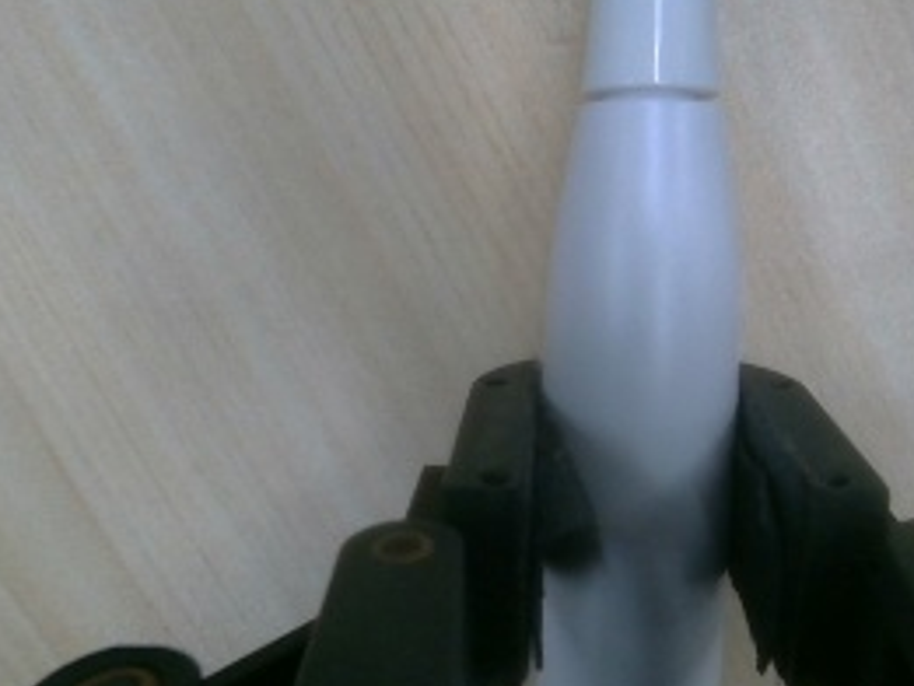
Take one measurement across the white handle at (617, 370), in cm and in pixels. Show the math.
True size ≈ 2.2 cm
Edge pixels: (543, 367), (736, 375)
Size in pixels = √((736 - 543)² + (375 - 367)²) = 193 px
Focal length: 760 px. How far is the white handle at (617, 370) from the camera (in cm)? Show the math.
Distance = focal length × true size / size in pixels = 760 × 2.2 / 193 = 8.7 cm
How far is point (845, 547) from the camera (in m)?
0.070
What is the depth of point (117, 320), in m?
0.119
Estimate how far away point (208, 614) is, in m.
0.128
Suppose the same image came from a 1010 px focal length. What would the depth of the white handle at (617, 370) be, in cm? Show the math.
Distance = focal length × true size / size in pixels = 1010 × 2.2 / 193 = 11.5 cm
